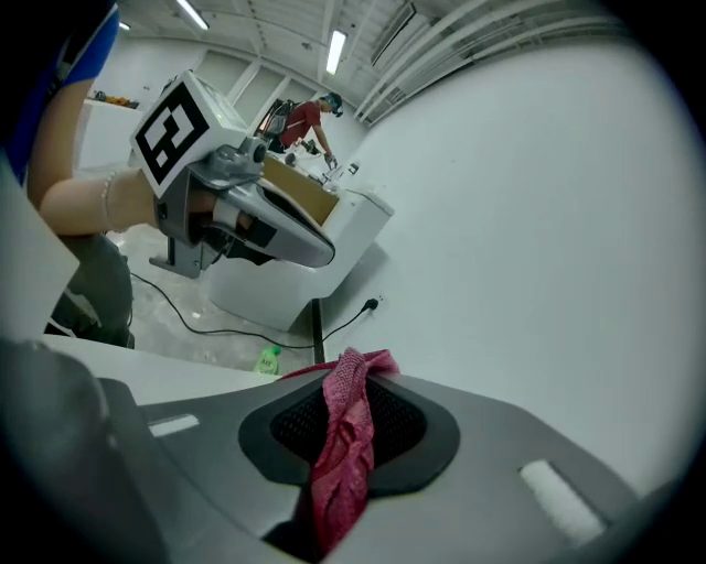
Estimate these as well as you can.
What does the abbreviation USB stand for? Universal Serial Bus
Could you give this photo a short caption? Gripper's view of a white-walled workspace
Give me the range from the camera to point (353, 182). [m] Leave out the unit. 1.660
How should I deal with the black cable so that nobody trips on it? Unplug it if it isn't needed, or route it along the wall and secure it flat to the floor.
I want to know how far the small green bottle located at (267, 359) is from the camera. [m] Leave out the unit. 0.553
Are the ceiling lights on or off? Switched on
